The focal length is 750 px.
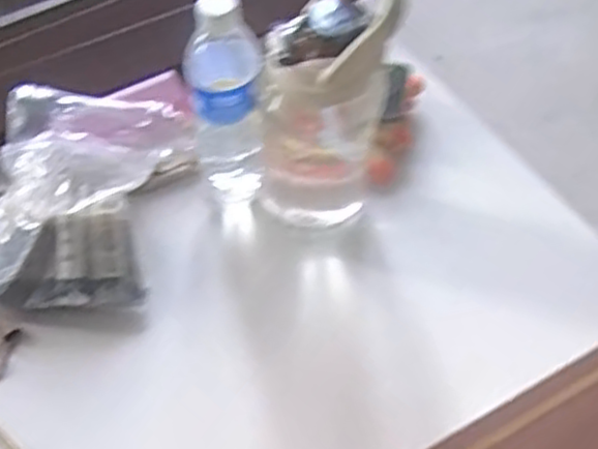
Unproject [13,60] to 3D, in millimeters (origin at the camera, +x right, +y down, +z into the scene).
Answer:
(-311, -179, 808)

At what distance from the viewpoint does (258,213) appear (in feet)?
2.52

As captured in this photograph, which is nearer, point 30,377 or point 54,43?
point 30,377

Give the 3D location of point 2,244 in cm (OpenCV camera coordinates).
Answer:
(-28.0, 1.9, 69.2)

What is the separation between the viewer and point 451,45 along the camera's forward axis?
228.8cm

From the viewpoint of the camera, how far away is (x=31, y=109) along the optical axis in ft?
2.44

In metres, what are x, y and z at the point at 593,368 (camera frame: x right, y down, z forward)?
(0.254, 0.125, 0.663)

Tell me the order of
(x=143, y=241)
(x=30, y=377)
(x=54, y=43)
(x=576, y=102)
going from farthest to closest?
(x=576, y=102) → (x=54, y=43) → (x=143, y=241) → (x=30, y=377)

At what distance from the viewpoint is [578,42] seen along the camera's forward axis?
91.38 inches

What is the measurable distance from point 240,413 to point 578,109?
5.899 feet

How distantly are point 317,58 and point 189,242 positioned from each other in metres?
0.25

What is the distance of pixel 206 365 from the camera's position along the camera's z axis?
0.68m

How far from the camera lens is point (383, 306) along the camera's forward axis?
2.375 ft

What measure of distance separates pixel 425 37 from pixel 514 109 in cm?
34.5

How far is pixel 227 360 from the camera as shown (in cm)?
68.3

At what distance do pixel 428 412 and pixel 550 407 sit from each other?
100 millimetres

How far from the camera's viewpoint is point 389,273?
0.75 metres

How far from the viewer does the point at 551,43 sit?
91.13 inches

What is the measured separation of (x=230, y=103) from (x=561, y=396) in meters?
0.38

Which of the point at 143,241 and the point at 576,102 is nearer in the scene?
the point at 143,241

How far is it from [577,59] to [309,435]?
1.92m

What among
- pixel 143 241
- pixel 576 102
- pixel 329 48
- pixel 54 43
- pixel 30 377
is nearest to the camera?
pixel 329 48

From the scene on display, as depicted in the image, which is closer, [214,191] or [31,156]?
[31,156]
